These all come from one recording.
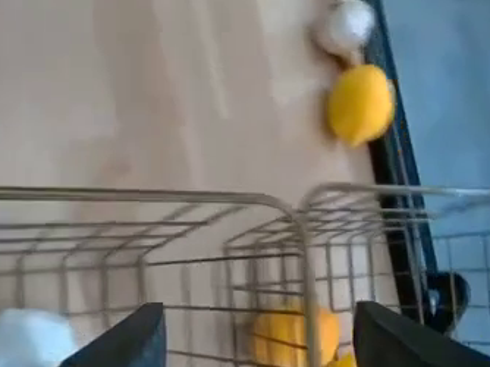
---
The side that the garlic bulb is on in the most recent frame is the left.
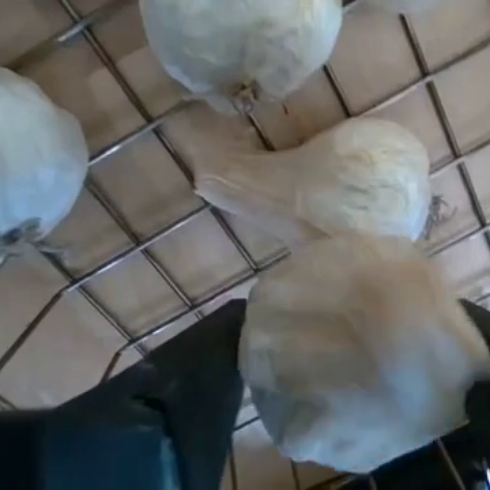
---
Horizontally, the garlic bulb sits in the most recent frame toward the right.
